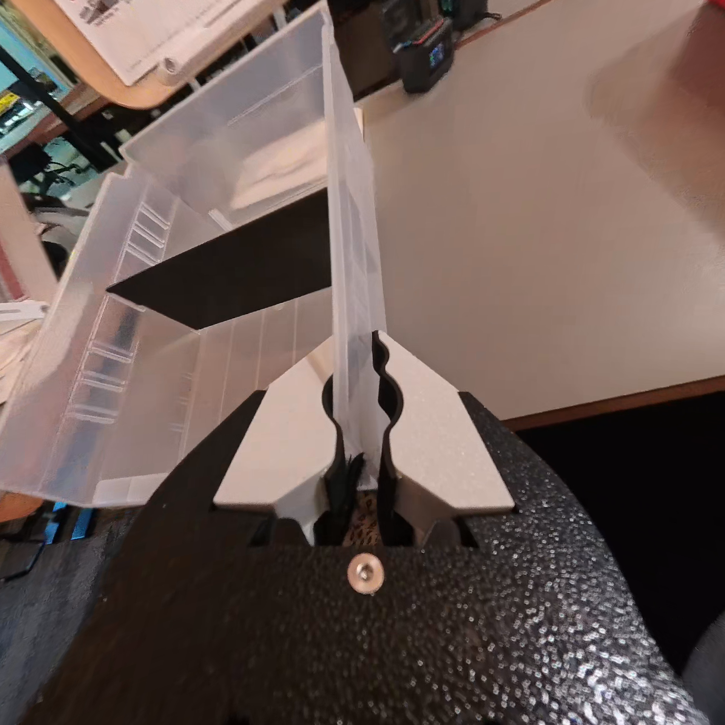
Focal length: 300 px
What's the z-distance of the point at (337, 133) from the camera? About 14.8 centimeters
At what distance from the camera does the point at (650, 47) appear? About 32.0 centimeters
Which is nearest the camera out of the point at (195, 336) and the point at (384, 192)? The point at (195, 336)
